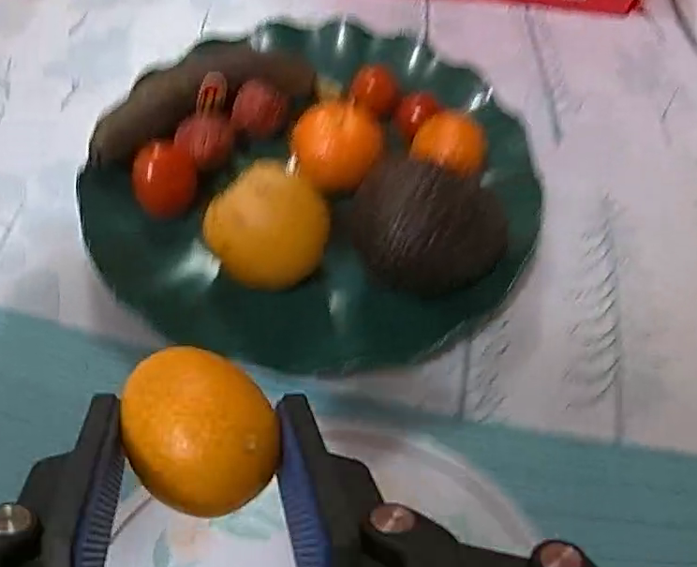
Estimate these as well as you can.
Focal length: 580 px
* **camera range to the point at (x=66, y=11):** 0.409 m.
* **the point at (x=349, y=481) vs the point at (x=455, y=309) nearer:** The point at (x=349, y=481).
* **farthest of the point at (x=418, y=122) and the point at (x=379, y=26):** The point at (x=379, y=26).
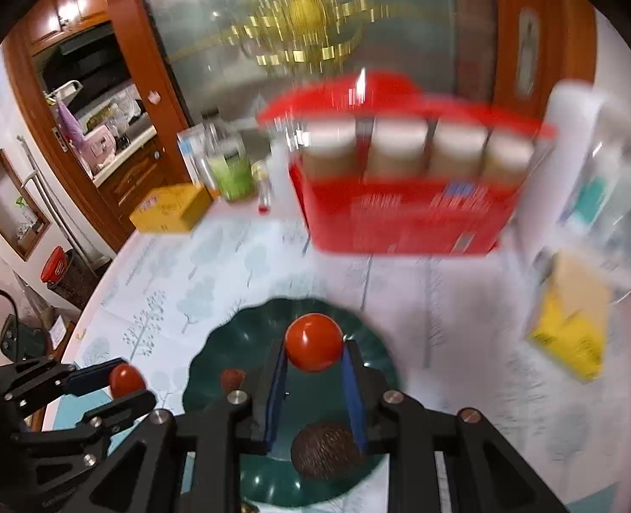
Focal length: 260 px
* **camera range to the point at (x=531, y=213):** 0.278 m.
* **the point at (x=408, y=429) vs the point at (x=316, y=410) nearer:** The point at (x=408, y=429).
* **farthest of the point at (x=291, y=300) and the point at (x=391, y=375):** The point at (x=291, y=300).
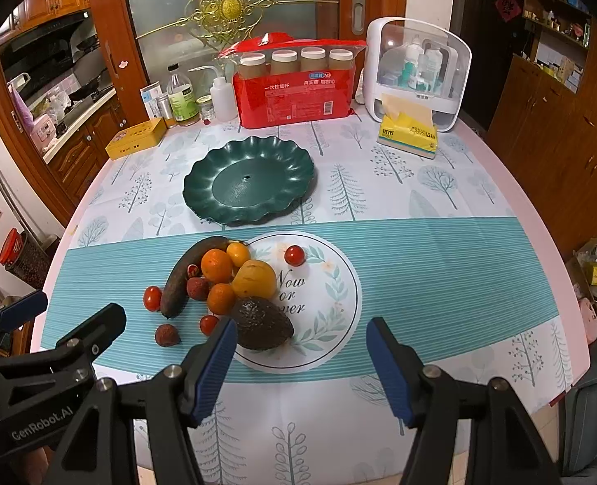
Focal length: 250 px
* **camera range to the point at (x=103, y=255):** 0.376 m.
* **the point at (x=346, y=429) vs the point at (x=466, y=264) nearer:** The point at (x=346, y=429).
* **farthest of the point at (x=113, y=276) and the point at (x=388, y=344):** The point at (x=113, y=276).
